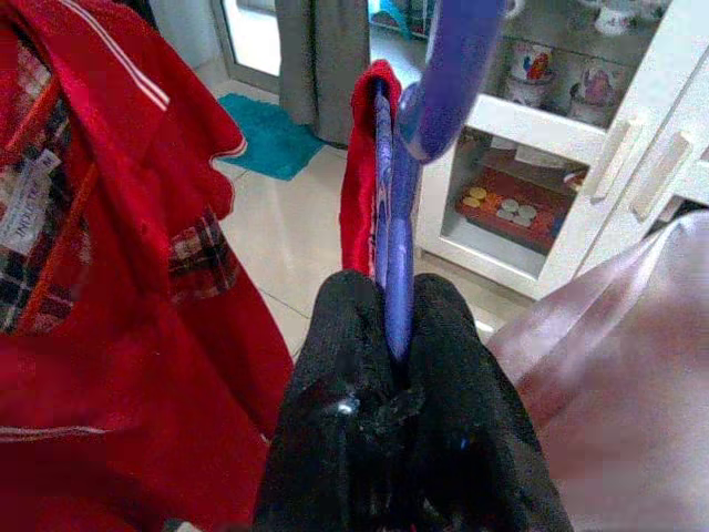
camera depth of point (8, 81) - 0.23 m.
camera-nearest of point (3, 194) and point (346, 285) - Point (346, 285).
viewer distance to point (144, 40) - 0.32 m.
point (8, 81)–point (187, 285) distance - 0.24 m.
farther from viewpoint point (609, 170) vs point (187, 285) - Point (609, 170).
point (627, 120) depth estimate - 0.66 m.
